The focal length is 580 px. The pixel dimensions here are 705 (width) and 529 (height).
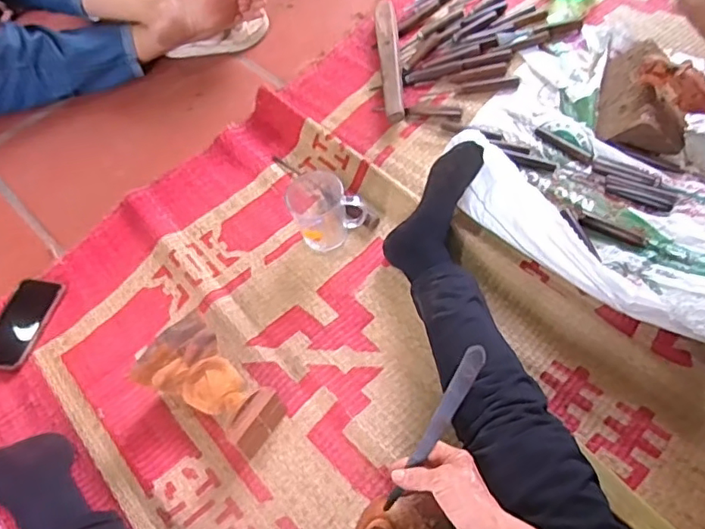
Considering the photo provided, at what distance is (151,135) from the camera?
1083 millimetres

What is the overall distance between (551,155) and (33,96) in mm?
966

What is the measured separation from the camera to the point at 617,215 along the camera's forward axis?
2.838ft

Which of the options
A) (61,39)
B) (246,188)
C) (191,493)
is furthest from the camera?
(61,39)

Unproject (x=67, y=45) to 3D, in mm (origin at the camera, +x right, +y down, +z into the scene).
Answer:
(-525, -405, 1097)

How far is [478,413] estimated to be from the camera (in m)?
0.644

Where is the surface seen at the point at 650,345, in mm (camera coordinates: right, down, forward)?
(401, 109, 761)

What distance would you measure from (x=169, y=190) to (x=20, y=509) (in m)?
0.523

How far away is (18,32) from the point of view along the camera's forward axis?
1.070m

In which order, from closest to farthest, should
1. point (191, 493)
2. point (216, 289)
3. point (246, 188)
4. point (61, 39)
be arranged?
point (191, 493) < point (216, 289) < point (246, 188) < point (61, 39)

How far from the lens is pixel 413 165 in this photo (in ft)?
3.214

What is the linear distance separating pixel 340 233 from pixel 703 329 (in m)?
0.519

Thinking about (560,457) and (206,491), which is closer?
(560,457)

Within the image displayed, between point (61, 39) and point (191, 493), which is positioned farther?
point (61, 39)

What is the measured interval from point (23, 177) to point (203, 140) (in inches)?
12.61

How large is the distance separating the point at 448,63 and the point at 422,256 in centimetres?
46.7

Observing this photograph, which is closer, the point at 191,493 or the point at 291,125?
the point at 191,493

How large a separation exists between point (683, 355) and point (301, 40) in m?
0.907

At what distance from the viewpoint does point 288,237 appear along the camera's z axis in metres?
0.929

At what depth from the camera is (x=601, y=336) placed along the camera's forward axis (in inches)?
29.82

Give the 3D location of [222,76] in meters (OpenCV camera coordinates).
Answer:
(-0.256, -0.370, 1.156)

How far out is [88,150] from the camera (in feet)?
3.517

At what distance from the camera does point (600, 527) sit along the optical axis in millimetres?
513
